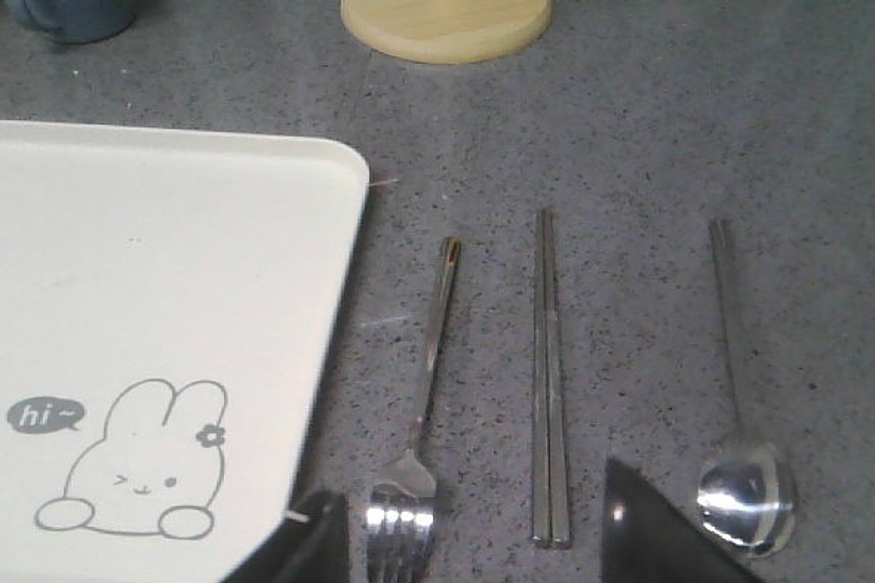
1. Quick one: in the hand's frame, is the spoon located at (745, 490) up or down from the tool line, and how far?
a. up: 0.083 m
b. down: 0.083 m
b
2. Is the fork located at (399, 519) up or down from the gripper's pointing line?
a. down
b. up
a
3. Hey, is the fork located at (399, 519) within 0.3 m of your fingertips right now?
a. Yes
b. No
a
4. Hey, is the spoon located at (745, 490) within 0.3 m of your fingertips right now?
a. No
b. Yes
b
